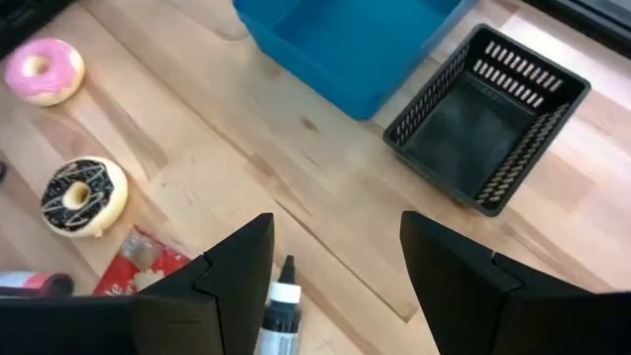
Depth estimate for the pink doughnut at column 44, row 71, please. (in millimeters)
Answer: 372mm
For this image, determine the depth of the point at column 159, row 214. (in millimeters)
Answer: 332mm
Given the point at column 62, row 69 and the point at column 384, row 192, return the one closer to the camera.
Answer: The point at column 384, row 192
